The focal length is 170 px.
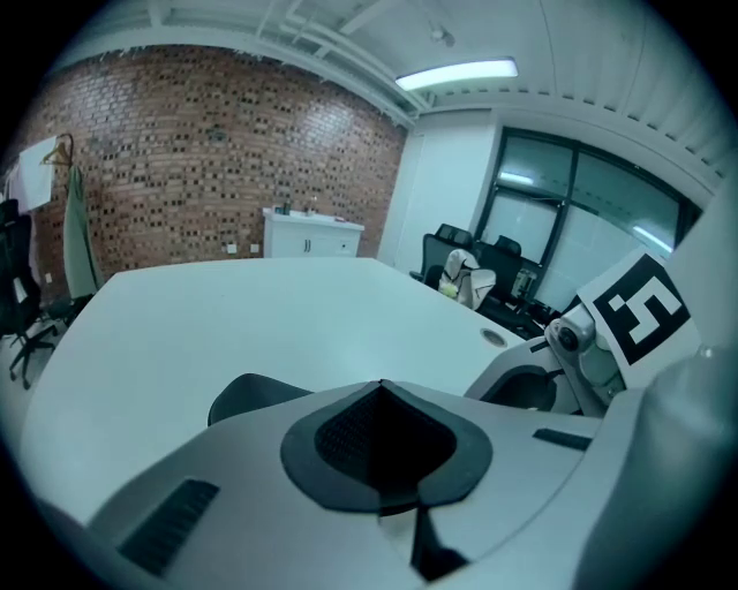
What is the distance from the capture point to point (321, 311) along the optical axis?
0.28 meters

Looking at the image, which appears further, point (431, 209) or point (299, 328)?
point (431, 209)

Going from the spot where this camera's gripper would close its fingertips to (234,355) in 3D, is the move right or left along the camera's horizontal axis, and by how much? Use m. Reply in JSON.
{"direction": "left", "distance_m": 0.169}

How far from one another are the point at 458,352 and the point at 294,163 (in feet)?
6.85

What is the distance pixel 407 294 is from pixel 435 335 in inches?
6.33

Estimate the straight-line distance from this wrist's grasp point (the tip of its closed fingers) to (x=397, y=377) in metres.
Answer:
0.10

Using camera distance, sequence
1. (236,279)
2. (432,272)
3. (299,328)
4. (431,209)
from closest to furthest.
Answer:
(299,328) < (236,279) < (432,272) < (431,209)

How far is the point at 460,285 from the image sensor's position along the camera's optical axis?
114.5 centimetres

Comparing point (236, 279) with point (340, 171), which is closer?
point (236, 279)

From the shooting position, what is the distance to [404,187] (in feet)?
7.37

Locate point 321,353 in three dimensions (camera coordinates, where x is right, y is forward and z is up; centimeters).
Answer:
(-6.8, 20.6, -7.3)

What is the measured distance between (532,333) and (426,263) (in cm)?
123.7

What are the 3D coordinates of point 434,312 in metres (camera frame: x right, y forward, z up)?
(0.127, 0.370, -0.040)

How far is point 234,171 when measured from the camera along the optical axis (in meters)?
1.12

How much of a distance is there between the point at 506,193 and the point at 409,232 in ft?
4.34

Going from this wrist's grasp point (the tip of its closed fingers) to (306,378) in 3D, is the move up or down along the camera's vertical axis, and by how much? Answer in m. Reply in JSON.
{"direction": "down", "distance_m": 0.036}

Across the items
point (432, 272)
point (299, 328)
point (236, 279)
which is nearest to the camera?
point (299, 328)

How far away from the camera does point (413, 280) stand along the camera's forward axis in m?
0.55

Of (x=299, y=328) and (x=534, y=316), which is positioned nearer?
(x=299, y=328)

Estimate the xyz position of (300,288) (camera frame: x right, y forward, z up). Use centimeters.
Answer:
(-15.1, 33.4, 1.2)

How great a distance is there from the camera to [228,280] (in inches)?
11.29

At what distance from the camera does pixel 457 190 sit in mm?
1743

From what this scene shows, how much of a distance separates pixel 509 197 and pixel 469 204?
1.774 ft

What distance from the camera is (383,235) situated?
2.64 m

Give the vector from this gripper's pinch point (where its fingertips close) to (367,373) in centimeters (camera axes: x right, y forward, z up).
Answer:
(-1.8, 8.3, -3.9)

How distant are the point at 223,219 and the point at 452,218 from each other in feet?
7.88

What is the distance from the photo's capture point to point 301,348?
0.668 feet
